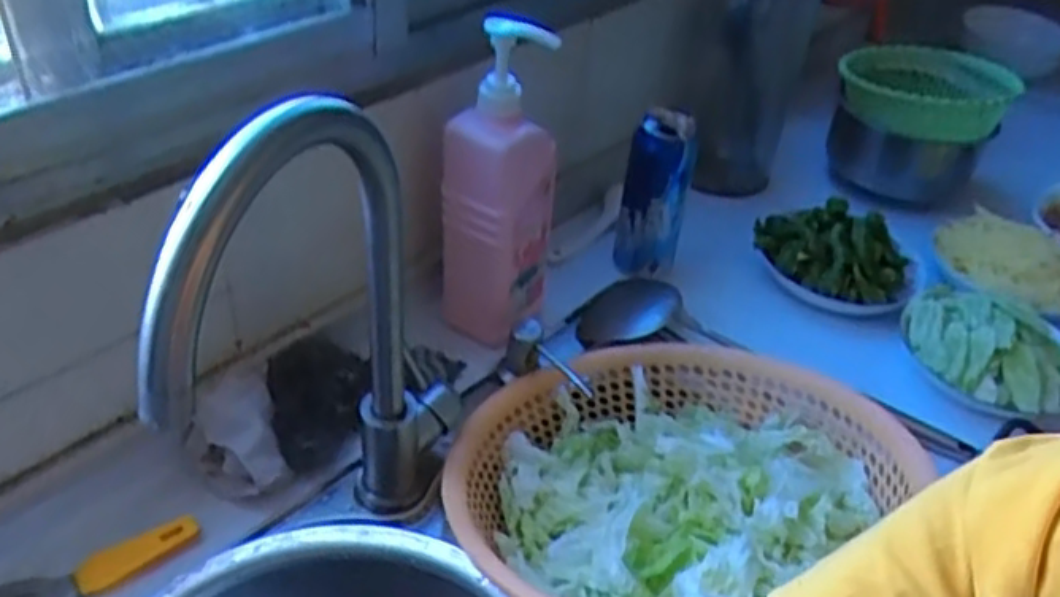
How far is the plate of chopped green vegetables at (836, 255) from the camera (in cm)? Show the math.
Edges: (755, 219), (919, 287)
Real size ≈ 18.9 cm
Apparent size = √((919 − 755)² + (287 − 219)²) = 178 px
Focal length ≈ 890 px
Distance = focal length × real size ÷ apparent size = 890 × 18.9 ÷ 178 = 94.5 cm
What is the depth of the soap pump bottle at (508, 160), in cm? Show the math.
Edges: (506, 16), (495, 347)
Real size ≈ 28.7 cm
Apparent size = √((506 − 495)² + (347 − 16)²) = 331 px
Distance = focal length × real size ÷ apparent size = 890 × 28.7 ÷ 331 = 77.2 cm
